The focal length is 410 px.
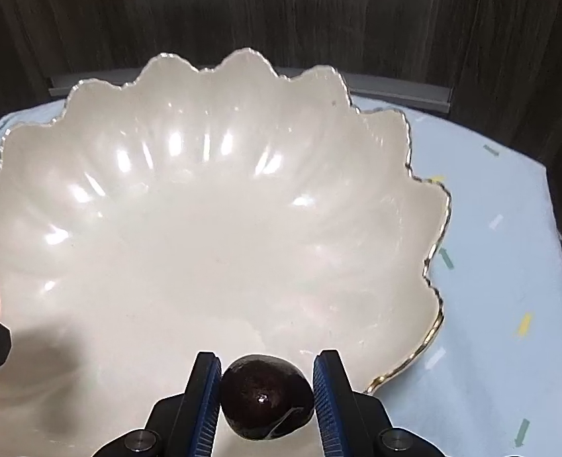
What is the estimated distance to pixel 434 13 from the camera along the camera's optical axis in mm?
389

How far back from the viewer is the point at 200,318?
8.61 inches

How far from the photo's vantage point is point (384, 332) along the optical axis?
0.549 feet

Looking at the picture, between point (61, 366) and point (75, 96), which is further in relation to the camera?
point (75, 96)

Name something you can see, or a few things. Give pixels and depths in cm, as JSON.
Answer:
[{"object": "bowl", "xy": [194, 198], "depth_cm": 27.5}, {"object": "dark plum", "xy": [265, 397], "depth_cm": 10.8}]

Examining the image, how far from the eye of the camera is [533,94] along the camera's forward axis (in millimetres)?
428

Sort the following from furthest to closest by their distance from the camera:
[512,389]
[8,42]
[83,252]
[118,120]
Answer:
[8,42]
[118,120]
[83,252]
[512,389]

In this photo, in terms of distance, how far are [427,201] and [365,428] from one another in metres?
0.132

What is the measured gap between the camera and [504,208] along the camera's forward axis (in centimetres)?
25.6

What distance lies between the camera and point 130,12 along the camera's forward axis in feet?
1.452

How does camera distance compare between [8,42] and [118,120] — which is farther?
[8,42]

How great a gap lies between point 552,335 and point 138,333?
24.0cm

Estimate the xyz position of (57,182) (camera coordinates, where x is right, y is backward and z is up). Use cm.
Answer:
(-15.8, -25.8, 3.5)

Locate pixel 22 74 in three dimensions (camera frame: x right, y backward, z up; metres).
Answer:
(-0.410, -0.527, 0.256)

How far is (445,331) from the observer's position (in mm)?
207

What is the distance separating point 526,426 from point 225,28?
0.486m

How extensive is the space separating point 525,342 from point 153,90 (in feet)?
0.973

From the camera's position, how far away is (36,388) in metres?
0.176
